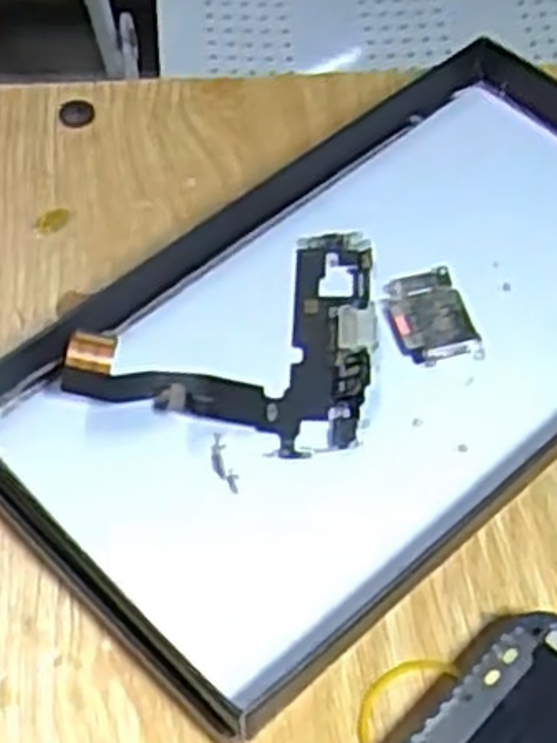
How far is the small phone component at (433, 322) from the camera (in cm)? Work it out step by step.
Edges: (411, 274), (446, 359)
Real size ~ 2.2 cm
Apparent size = sqrt((446 - 411)**2 + (359 - 274)**2) = 92 px
Focal length ~ 1070 px
Distance = focal length * real size / apparent size = 1070 * 2.2 / 92 = 25.6 cm
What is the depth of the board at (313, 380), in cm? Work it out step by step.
Edges: (66, 345), (373, 345)
Real size ~ 7.1 cm
Apparent size = 373 - 66 = 307 px
Distance = focal length * real size / apparent size = 1070 * 7.1 / 307 = 24.7 cm
